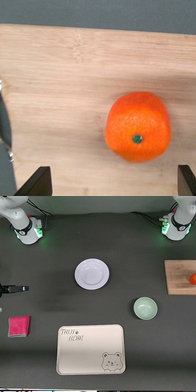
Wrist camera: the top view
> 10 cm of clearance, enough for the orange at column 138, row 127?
Yes.
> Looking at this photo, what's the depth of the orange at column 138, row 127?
19.7 cm.
